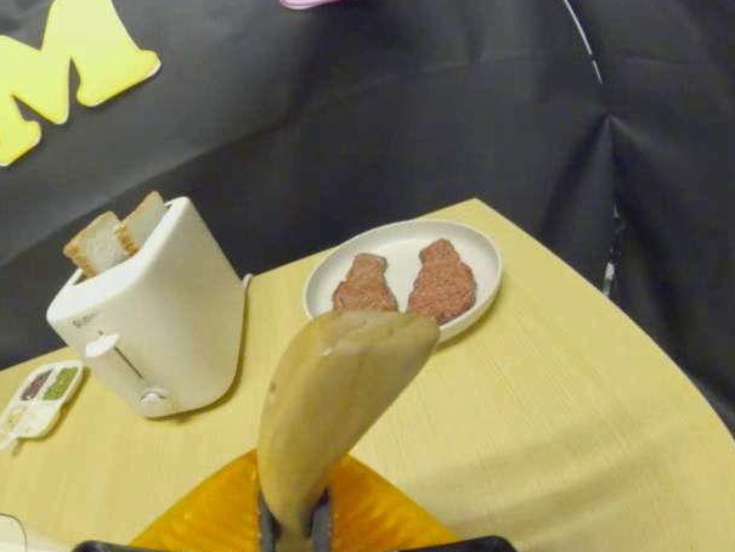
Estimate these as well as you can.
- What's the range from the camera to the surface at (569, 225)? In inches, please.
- ~26.9 inches
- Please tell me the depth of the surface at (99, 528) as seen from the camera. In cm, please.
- ~20.2 centimeters
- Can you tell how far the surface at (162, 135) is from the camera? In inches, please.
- ~18.7 inches
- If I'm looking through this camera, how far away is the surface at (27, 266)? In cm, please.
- ~49.4 centimeters
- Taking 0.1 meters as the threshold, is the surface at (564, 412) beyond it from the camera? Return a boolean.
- True
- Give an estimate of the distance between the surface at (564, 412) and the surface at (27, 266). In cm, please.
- ~79.0 centimeters
